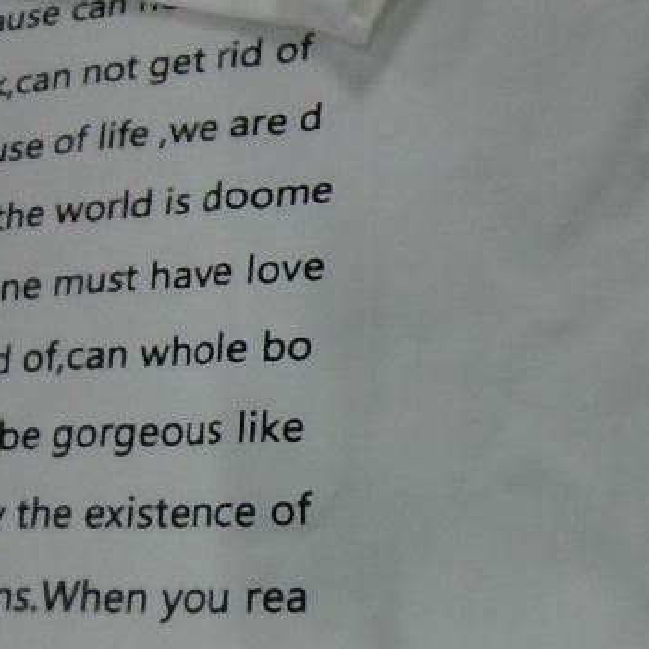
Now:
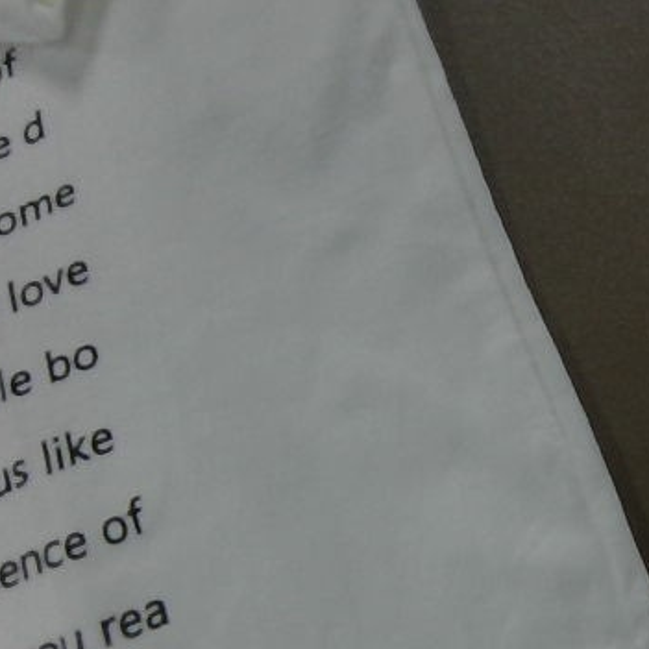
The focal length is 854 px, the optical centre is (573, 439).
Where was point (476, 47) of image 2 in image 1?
out of view
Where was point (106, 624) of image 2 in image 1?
[252, 592]
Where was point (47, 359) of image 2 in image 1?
[265, 338]
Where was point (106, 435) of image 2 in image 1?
[298, 425]
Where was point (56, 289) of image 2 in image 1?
[291, 277]
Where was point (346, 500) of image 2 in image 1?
[491, 564]
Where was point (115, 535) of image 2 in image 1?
[282, 518]
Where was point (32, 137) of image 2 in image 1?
[308, 125]
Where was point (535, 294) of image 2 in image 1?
out of view
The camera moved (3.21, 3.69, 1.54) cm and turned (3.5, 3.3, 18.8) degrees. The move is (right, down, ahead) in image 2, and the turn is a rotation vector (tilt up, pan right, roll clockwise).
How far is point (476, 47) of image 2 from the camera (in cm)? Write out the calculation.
In image 1: out of view, so can't triangulate
Depth ≈ 20.8 cm
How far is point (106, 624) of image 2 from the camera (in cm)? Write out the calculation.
In image 1: (252, 592)
Lens distortion: small
Corrected for the turn = (252, 592) rotated by (-3.5, -3.3, -18.8) degrees = (268, 757)
Disparity in x = 268 - 106 = 162 px
Pixels from centre = 268 - 573 = -305 px
Depth = (focal length · move right - pixels from centre · move ahead) / disparity = (854 · 3.21 - (-305) · 1.54) / 162 = (2741.34 - (-469.7)) / 162 = 3211.04 / 162 = 19.8 cm
